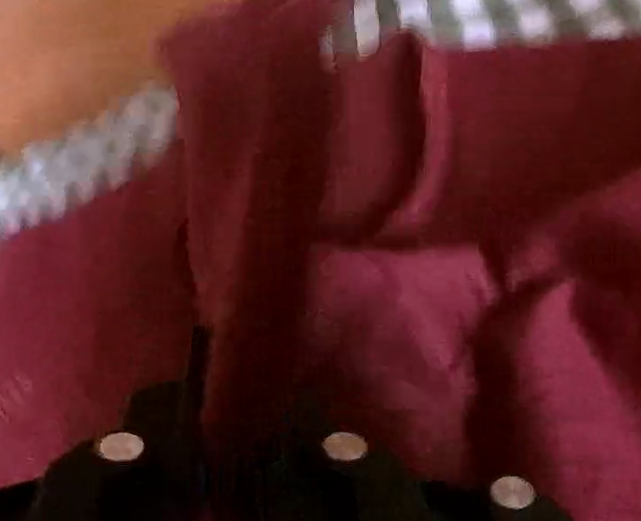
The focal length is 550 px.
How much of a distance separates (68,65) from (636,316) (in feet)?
1.475

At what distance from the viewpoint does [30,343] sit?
0.846 ft

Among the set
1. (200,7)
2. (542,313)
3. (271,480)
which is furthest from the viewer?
(200,7)

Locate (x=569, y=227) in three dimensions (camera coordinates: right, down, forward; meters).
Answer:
(0.084, -0.009, 0.166)

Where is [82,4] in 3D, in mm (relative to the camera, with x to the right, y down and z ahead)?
(-183, -203, 361)

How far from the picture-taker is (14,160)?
44.7 centimetres

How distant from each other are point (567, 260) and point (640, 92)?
80 millimetres

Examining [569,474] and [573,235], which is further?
[573,235]

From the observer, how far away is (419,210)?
185 millimetres

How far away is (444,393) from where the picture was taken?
0.157 m

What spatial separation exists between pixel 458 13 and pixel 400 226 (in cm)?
13.6

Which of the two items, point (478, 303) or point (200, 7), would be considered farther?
point (200, 7)

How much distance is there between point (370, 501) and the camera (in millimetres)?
71

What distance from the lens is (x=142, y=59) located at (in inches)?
15.91

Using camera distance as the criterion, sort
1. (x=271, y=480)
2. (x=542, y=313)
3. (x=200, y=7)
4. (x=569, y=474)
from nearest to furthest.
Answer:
(x=271, y=480)
(x=569, y=474)
(x=542, y=313)
(x=200, y=7)

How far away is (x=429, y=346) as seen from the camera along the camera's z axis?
164 mm

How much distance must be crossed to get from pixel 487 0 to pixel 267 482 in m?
0.253

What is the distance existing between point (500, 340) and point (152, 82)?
37.2cm

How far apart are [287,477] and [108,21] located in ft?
1.320

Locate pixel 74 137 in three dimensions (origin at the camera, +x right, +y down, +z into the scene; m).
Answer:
(-0.205, -0.103, 0.412)

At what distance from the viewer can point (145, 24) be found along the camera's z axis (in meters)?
0.377

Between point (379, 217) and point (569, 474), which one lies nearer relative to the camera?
point (569, 474)

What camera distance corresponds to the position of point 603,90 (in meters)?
0.187
